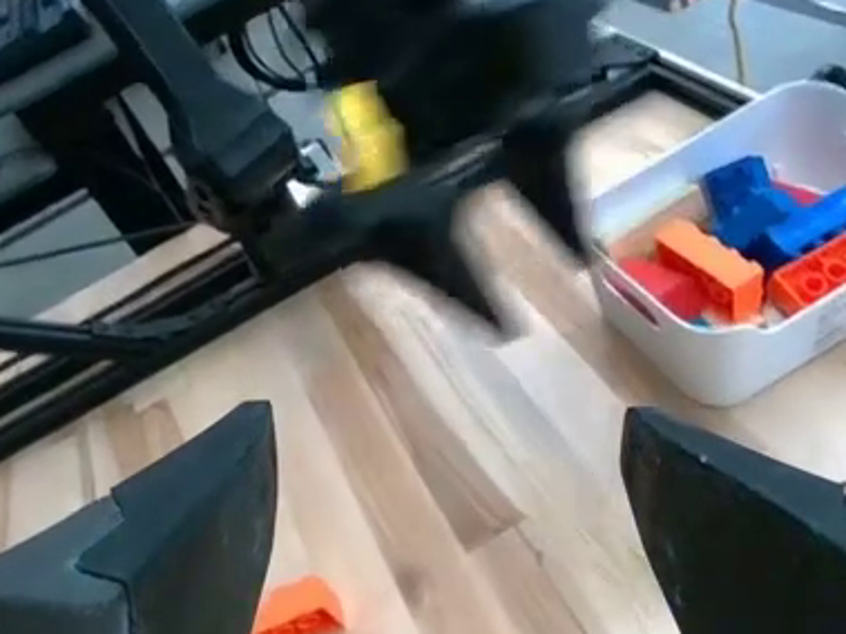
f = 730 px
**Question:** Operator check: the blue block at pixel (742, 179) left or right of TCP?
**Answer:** Right, no doubt.

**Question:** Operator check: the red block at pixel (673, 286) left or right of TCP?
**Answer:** right

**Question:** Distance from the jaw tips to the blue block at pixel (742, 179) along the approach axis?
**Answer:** About 36 centimetres.

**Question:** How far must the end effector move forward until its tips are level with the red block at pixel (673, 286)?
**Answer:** The red block at pixel (673, 286) is 30 centimetres ahead.

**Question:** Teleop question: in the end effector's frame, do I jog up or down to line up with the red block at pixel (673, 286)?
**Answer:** For pointing at the red block at pixel (673, 286), the required vertical shift in the end effector's frame is down.

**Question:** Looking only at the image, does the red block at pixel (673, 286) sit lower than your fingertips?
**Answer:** No.

